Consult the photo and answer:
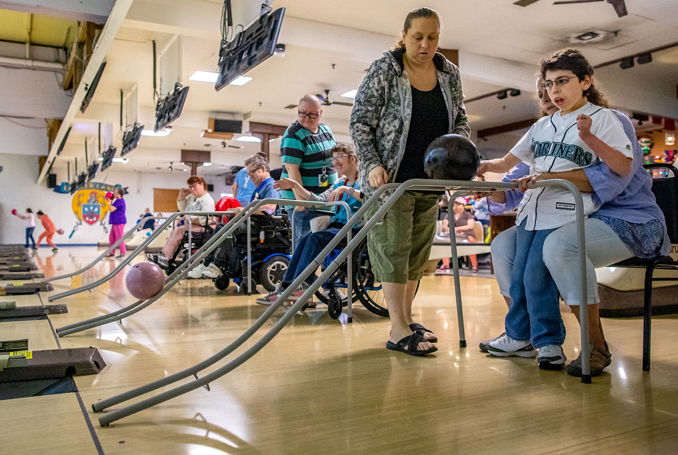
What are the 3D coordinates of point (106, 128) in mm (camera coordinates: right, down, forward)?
(-5806, -2468, 12984)

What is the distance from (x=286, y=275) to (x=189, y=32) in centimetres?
442

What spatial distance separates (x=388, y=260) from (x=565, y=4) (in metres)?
5.90

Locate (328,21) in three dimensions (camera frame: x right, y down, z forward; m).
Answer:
(-0.15, -2.93, 7.42)

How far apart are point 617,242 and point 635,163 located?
0.28 m

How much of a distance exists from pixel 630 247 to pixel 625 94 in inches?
375

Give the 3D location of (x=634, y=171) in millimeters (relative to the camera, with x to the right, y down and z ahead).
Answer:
(1033, -197, 1824)

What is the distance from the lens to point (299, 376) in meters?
1.83

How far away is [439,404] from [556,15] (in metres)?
6.85

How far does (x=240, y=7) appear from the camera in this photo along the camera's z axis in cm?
559

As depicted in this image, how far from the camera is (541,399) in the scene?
5.06 feet

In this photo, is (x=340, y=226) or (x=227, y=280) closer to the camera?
(x=340, y=226)

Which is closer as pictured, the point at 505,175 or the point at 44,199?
the point at 505,175

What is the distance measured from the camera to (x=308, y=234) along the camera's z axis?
349 cm

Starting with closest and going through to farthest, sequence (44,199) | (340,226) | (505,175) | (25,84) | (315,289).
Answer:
1. (315,289)
2. (505,175)
3. (340,226)
4. (25,84)
5. (44,199)

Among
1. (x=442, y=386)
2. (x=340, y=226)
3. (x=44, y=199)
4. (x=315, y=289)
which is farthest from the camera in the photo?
(x=44, y=199)

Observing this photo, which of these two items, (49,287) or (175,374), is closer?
(175,374)

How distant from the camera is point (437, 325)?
9.53 ft

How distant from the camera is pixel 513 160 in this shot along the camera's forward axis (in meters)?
2.17

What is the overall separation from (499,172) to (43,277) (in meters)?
5.35

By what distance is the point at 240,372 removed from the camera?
188cm

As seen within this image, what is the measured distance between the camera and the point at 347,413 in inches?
56.2

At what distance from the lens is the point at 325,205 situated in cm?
319
